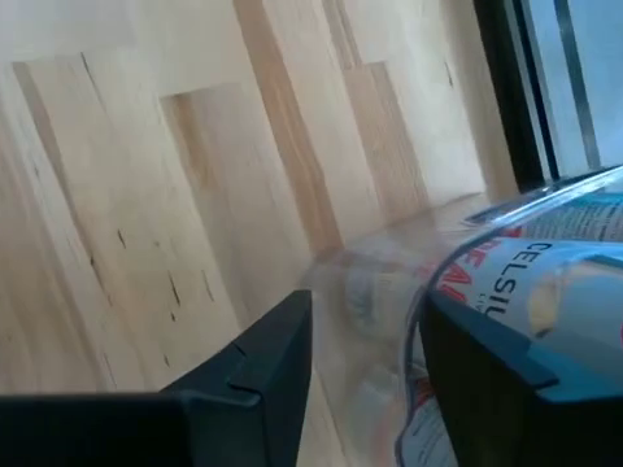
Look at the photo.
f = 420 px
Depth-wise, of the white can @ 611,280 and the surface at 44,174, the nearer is the white can @ 611,280.
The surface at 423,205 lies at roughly 23 cm from the camera.
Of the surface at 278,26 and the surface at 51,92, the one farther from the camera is the surface at 278,26.
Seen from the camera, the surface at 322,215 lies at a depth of 21 cm.
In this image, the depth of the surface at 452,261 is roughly 14 cm.
